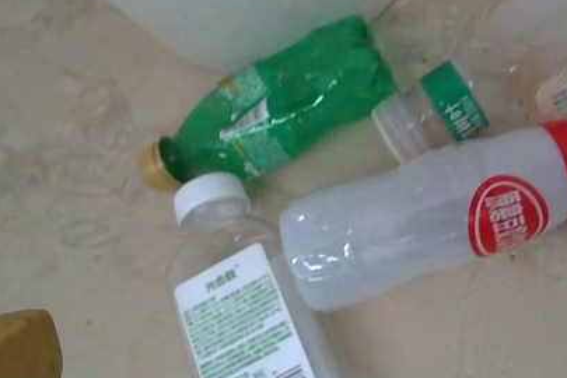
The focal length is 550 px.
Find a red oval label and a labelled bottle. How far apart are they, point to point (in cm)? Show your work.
Red oval label: at (508, 212), depth: about 23.8 cm
Labelled bottle: at (471, 199), depth: about 24.1 cm
Gap in the image plane: about 1.6 cm
Depth gap = 24.1 - 23.8 = 0.3 cm
Straight-line distance = sqrt(gap in the image plane^2 + depth gap^2) = sqrt(1.6^2 + 0.3^2) = 1.6 cm
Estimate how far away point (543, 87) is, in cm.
25.6
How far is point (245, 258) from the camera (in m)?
0.272
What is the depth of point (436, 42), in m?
0.335
